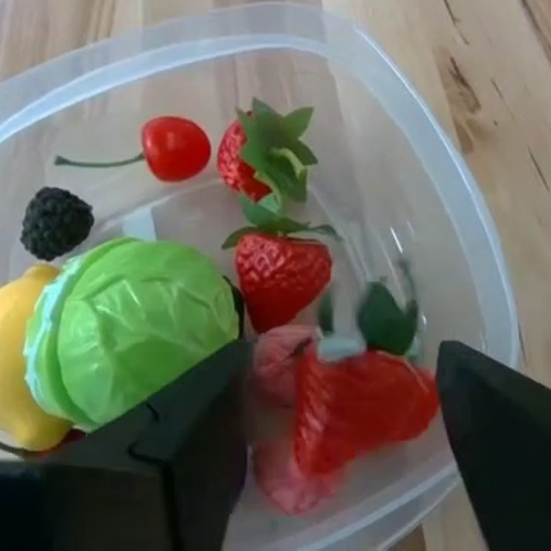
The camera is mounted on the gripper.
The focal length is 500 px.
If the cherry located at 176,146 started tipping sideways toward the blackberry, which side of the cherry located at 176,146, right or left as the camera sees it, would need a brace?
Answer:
left
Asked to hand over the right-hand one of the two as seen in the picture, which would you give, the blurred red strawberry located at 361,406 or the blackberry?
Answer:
the blurred red strawberry
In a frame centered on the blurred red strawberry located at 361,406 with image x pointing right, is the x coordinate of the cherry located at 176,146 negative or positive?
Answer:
negative
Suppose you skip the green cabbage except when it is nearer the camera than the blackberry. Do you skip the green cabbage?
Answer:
no
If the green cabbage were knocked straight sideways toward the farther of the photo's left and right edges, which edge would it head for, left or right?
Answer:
right
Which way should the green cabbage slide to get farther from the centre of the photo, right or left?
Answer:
left
